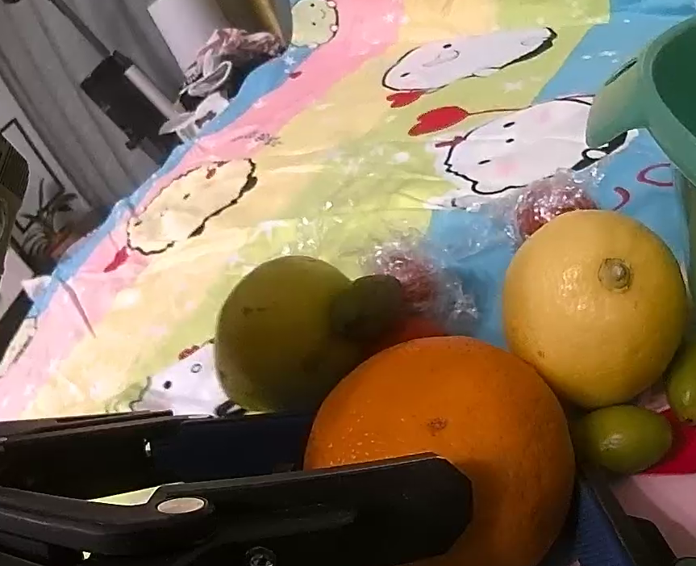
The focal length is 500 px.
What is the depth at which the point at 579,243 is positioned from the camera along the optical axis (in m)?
0.109

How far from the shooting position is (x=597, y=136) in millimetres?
114

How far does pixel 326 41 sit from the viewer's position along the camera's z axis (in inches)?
24.58

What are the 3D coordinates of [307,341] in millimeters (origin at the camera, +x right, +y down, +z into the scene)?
(-13, 18, 153)

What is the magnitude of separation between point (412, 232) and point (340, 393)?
133mm

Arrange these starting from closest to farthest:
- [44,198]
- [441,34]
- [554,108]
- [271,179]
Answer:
1. [554,108]
2. [271,179]
3. [441,34]
4. [44,198]

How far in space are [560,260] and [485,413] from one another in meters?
0.042

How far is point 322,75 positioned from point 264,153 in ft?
0.606

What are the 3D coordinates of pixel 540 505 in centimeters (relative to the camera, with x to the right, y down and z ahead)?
(3.8, 4.5, 8.8)

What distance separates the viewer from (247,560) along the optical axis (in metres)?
0.060

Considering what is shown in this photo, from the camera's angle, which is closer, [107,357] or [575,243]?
[575,243]

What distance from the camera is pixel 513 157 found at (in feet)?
0.819

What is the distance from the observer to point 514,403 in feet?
0.316

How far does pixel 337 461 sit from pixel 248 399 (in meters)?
0.075

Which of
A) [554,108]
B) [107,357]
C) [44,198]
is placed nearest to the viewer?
[554,108]

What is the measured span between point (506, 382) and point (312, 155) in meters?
0.305

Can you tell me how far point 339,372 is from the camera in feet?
0.513

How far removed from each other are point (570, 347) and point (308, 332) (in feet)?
0.259

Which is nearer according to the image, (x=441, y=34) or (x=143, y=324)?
(x=143, y=324)

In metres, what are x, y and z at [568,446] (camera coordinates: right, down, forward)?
(0.048, 0.035, 0.097)

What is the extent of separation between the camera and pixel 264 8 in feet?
3.642

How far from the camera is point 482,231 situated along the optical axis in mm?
213
